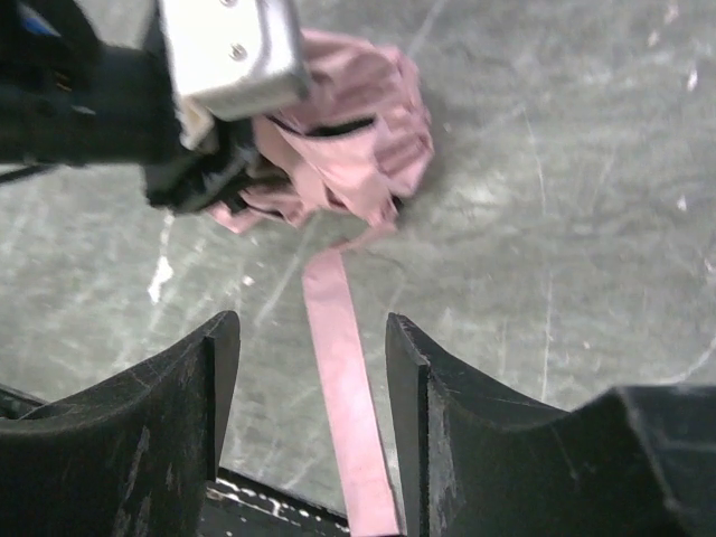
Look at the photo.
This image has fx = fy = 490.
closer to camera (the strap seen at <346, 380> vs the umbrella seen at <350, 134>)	the umbrella
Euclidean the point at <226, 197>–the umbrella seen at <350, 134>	9.2cm
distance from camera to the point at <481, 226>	29.6cm
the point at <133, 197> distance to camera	39.7cm
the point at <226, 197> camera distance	28.4cm
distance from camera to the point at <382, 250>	31.6cm
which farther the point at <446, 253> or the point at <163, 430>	the point at <446, 253>
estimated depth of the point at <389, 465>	29.8cm
